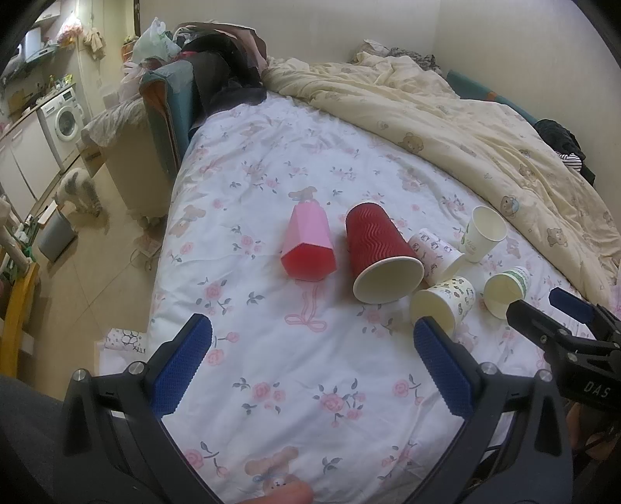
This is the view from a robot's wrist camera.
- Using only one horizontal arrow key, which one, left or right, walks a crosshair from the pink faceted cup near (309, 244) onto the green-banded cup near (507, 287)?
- Right
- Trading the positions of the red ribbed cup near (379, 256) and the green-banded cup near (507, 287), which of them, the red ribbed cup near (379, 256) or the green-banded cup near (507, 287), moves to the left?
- The green-banded cup
